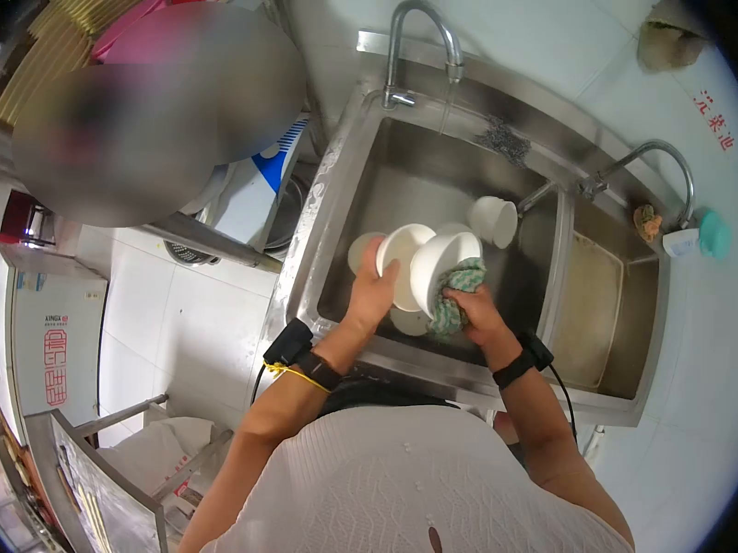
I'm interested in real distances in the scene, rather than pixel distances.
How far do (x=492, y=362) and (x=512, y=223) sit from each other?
434 millimetres

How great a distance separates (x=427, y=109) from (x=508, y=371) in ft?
1.666

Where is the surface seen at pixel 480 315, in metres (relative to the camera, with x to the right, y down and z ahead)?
(0.156, 0.053, 0.372)

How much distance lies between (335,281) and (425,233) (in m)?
0.190

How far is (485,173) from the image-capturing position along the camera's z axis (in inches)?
25.12

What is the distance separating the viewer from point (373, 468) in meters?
0.182

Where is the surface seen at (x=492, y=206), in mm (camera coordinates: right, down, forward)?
(302, -169, 629)

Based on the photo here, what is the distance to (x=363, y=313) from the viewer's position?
34.6 centimetres

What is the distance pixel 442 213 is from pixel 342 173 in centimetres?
29.7

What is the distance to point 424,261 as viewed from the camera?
349 millimetres

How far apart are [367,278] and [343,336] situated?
84mm

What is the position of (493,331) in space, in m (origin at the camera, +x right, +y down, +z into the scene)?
(0.175, 0.076, 0.364)

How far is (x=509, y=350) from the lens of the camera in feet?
1.154

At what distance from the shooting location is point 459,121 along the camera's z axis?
1.628 feet

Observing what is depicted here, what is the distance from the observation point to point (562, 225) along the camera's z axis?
481mm

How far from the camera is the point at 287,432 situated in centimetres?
26.2

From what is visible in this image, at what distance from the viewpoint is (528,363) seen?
342mm
